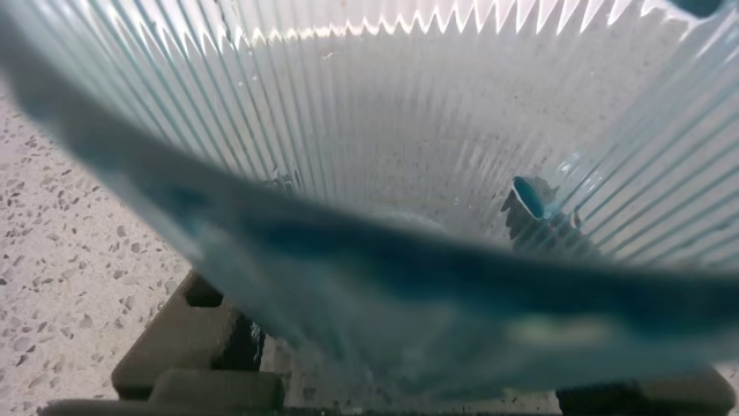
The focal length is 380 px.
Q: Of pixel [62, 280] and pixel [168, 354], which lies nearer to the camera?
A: pixel [168, 354]
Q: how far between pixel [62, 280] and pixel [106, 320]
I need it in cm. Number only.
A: 2.2
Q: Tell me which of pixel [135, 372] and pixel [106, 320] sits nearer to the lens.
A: pixel [135, 372]
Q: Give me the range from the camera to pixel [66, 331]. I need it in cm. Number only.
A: 11.3
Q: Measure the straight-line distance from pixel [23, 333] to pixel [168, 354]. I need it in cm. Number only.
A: 8.1
